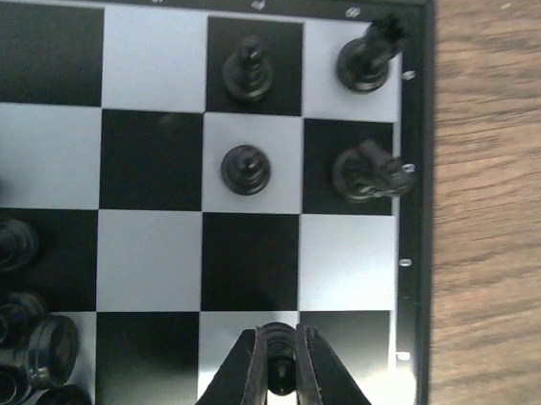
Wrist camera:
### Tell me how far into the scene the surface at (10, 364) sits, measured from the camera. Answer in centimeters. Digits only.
10.0

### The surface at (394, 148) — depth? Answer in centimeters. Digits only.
12.6

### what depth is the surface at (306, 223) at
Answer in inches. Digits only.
4.8

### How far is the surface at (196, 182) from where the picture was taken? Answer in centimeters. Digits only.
12.0

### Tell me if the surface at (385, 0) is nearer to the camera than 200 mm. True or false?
true

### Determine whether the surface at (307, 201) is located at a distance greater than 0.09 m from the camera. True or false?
true

